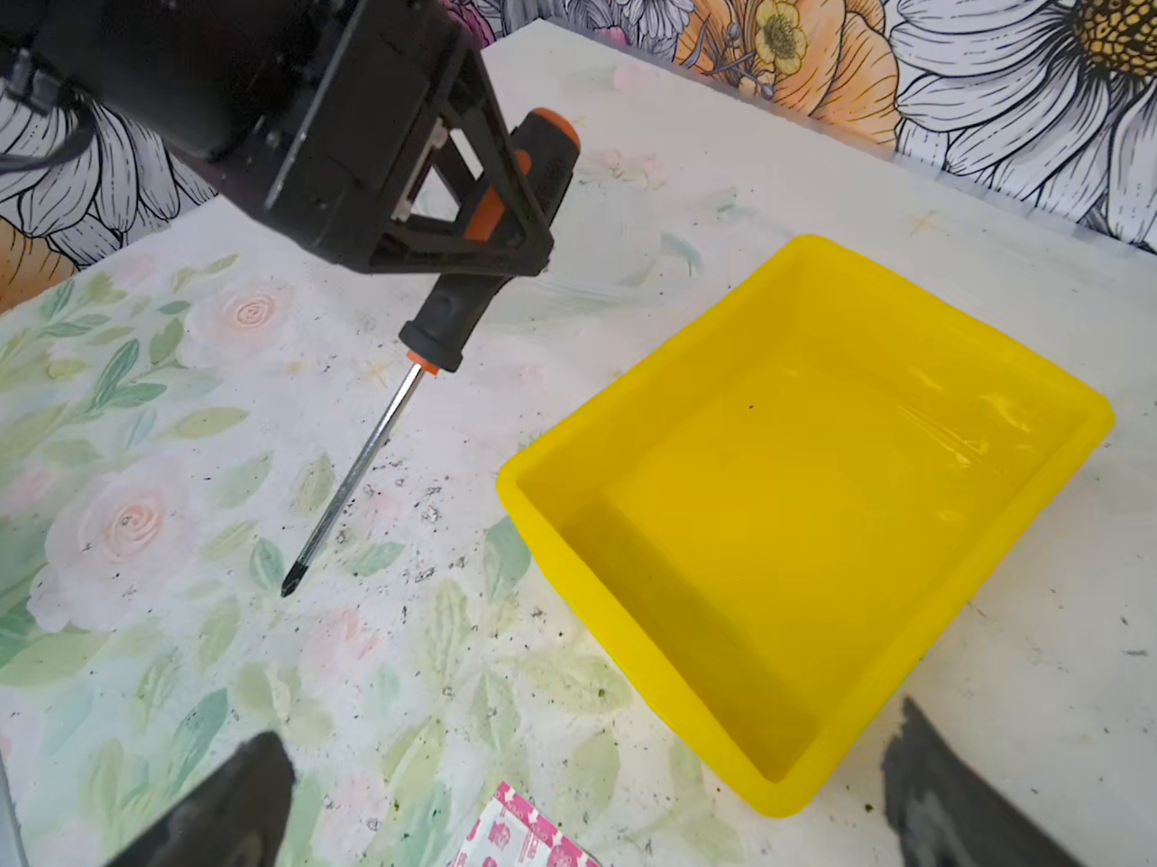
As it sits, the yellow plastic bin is 7.7 centimeters tall.
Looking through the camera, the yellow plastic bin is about 34.0 centimeters away.
